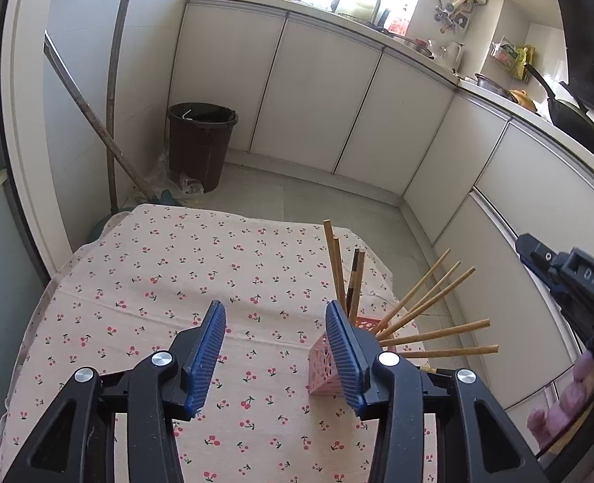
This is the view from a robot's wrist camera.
the cherry-print tablecloth at (146, 283) depth estimate - 35 centimetres.
nearer of the spot at pixel (399, 175) and the spot at pixel (444, 219) - The spot at pixel (444, 219).
measured depth of the dark brown bin at (201, 144) - 82 centimetres.
the pink lattice basket at (320, 369) distance from viewpoint - 30 centimetres.
the spot at pixel (433, 234) camera range - 107 centimetres.
measured depth of the spot at pixel (177, 182) - 86 centimetres.
the spot at pixel (206, 293) depth from viewpoint - 37 centimetres.
